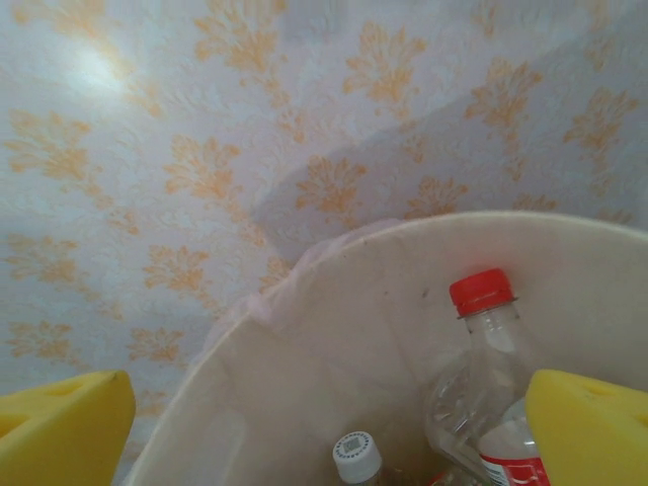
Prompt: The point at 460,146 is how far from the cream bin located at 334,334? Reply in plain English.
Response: Around 175 millimetres, point to point.

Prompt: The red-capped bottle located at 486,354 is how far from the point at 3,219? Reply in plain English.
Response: Around 323 millimetres, point to point.

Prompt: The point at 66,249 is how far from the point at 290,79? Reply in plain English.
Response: Around 209 millimetres, point to point.

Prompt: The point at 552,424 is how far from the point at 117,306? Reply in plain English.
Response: Around 338 millimetres, point to point.

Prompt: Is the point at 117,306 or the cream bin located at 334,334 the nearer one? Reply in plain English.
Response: I'd say the cream bin located at 334,334.

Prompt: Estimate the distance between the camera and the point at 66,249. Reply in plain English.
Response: Somewhere near 295 millimetres.

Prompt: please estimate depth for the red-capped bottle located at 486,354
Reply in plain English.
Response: 201 millimetres from the camera.

